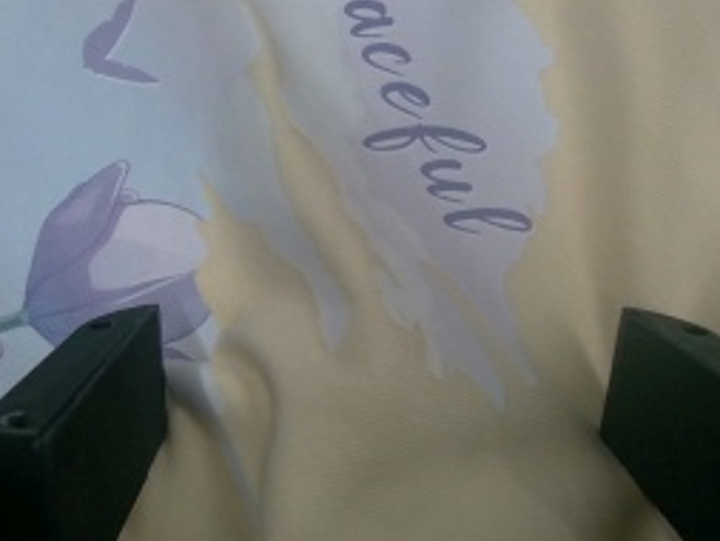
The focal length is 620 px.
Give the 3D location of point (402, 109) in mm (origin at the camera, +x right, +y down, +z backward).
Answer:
(7, -26, -103)

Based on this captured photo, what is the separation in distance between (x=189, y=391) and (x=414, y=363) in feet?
0.11

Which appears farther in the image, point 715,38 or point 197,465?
point 715,38

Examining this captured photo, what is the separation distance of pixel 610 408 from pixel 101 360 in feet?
0.23

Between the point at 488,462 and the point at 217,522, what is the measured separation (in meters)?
0.04

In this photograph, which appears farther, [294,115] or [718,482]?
[294,115]

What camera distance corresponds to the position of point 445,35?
4.28 inches

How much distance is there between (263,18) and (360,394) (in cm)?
7.9

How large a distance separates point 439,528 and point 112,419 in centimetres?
4.6

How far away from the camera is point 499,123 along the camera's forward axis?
0.341 feet

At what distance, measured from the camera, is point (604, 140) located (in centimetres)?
10.4

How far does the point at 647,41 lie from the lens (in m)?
0.11

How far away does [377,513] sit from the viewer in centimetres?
8.4

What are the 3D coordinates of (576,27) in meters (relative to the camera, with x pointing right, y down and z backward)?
(0.037, -0.042, -0.110)

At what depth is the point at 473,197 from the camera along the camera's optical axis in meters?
0.10

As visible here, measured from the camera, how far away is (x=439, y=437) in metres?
0.09

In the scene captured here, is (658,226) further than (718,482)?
Yes

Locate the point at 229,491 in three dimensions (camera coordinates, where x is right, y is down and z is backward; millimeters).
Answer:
(-18, 31, -84)

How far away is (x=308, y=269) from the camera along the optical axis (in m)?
0.09

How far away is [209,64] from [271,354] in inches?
2.49

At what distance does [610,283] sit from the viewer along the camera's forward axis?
98 mm
